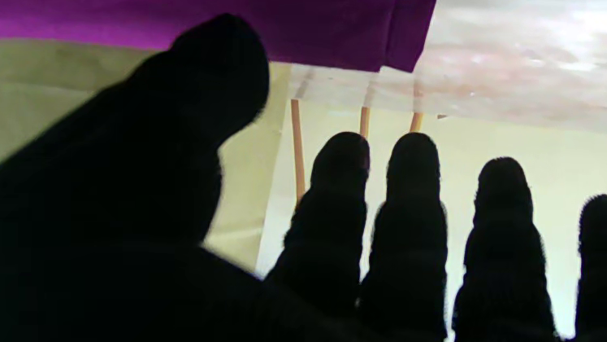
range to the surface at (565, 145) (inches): 18.8
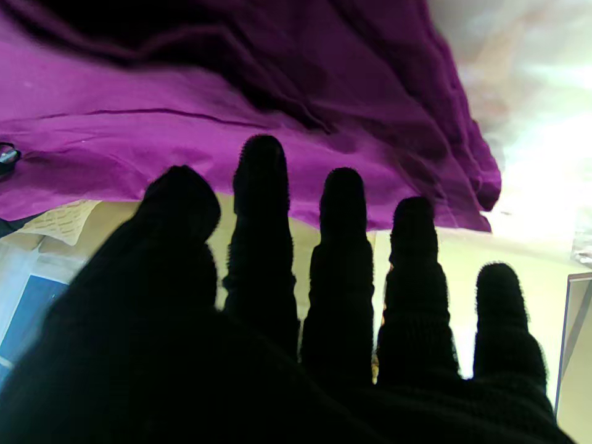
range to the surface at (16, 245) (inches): 43.2
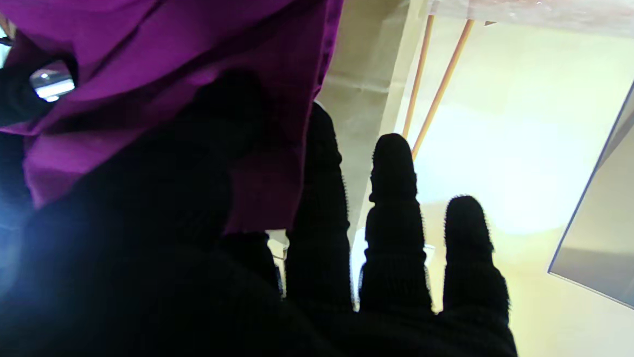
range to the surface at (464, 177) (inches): 22.9
